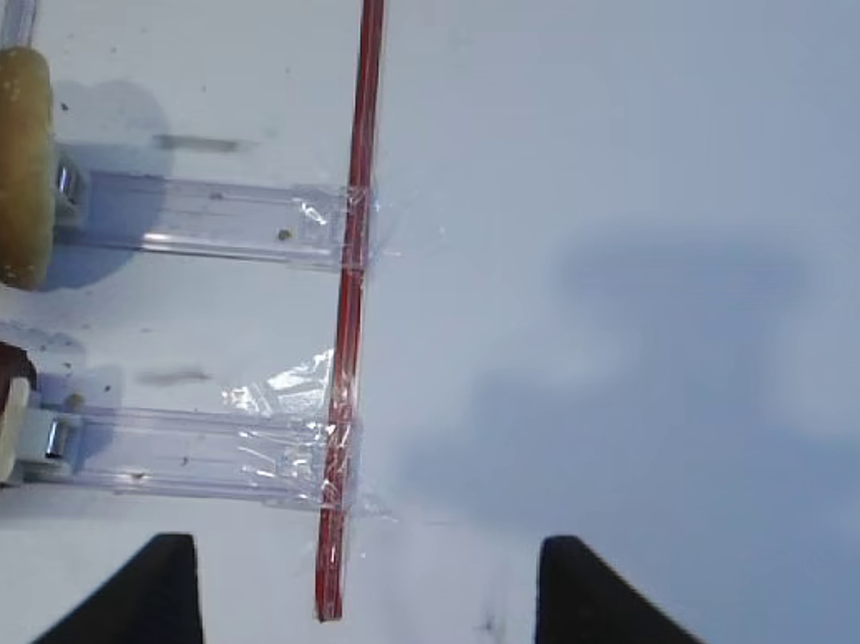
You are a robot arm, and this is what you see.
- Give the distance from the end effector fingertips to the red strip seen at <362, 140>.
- 299 mm
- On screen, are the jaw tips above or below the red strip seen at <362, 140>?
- below
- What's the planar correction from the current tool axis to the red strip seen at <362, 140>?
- left by 1 mm / up by 36 mm
